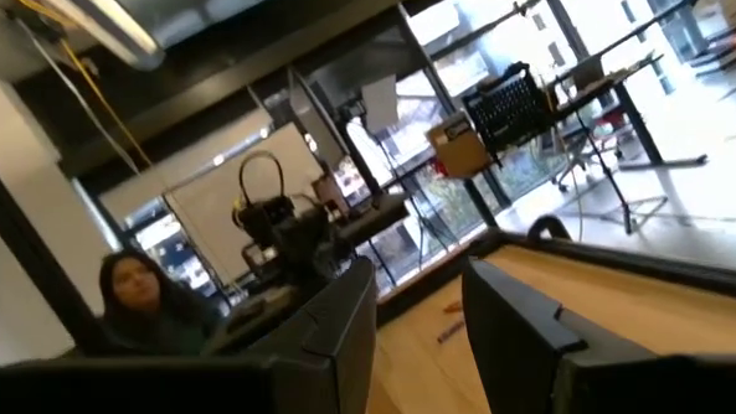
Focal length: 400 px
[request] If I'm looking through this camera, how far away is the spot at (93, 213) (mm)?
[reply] 3343
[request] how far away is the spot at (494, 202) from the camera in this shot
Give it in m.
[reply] 3.758
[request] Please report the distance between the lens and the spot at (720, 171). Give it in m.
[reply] 2.460
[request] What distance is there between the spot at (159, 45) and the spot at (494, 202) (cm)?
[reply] 308.5
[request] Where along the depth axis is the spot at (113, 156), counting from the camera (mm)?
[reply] 3456
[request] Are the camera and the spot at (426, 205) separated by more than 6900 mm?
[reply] nope
